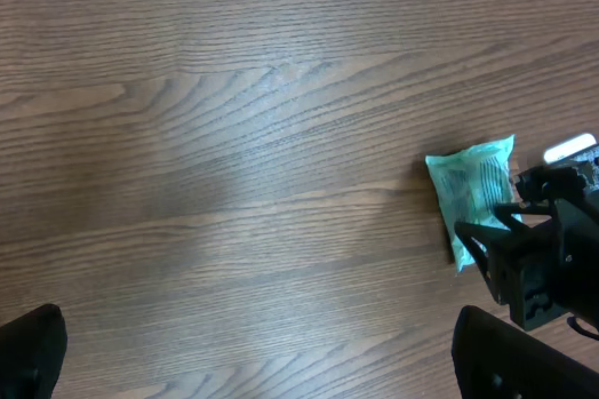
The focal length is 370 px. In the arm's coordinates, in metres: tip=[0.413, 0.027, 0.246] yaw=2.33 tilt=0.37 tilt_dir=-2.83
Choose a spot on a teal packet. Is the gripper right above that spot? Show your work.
Teal packet: at (470, 174)
Spot straight below the gripper: (207, 197)
Offset right in the image ~ 0.244 m
Offset up in the image ~ 0.023 m
Image right, in the arm's axes = (cos(yaw), sin(yaw)) = (cos(2.33), sin(2.33)) = (-0.688, 0.725)
Image up, in the arm's axes = (-sin(yaw), cos(yaw)) = (-0.725, -0.688)
Move = offset right * image right + offset up * image up = 0.244 * (-0.688, 0.725) + 0.023 * (-0.725, -0.688) = (-0.185, 0.161) m
Goal = tip + move = (0.413, 0.027) + (-0.185, 0.161) = (0.228, 0.188) m
Length of the move = sqrt((-0.185)**2 + 0.161**2) = 0.245 m
Lined up (within 0.02 m)? 0.245 >= 0.02, so no
